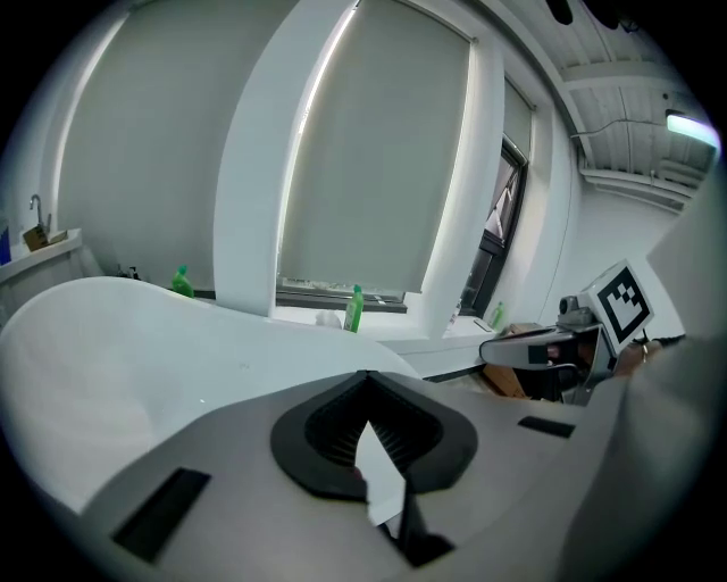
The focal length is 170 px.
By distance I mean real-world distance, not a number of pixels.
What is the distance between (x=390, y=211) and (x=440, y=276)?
423 mm

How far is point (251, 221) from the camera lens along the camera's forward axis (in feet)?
1.53

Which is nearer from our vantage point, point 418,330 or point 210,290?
point 210,290

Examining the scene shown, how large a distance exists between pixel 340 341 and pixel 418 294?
607 mm

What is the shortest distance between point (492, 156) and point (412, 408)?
104.3cm

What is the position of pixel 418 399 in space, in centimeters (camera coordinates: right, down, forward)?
(2.5, 5.1, 6.8)

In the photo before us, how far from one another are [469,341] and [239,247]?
4.513ft

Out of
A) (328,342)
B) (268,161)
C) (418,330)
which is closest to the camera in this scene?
(268,161)

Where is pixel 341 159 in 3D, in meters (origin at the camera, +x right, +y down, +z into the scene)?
(-0.095, -0.532, 0.605)

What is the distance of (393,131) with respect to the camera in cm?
60.4

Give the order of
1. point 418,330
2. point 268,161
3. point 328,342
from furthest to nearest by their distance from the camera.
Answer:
1. point 418,330
2. point 328,342
3. point 268,161

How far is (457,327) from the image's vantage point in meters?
1.10

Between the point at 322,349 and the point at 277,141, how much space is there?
71.8cm

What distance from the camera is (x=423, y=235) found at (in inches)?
33.29

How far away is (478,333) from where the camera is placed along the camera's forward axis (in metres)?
1.09

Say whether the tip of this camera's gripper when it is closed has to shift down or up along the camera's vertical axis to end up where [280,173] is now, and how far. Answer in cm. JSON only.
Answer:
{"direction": "up", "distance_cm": 41.4}

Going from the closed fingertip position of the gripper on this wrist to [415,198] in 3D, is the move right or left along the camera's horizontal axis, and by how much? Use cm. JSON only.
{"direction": "right", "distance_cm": 23.7}

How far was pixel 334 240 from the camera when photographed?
2.391ft

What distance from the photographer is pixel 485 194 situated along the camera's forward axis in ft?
2.12

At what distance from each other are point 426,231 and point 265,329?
856mm

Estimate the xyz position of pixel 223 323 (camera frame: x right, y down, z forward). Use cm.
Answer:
(-49.0, 12.1, 49.0)

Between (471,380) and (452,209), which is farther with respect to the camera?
(471,380)

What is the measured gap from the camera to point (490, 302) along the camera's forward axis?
4.308 feet

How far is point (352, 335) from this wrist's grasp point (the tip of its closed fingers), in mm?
530

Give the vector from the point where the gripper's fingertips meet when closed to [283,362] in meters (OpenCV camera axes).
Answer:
(-0.313, 0.224, 0.472)

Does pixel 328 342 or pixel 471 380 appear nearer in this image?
pixel 328 342

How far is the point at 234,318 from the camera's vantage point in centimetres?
50.2
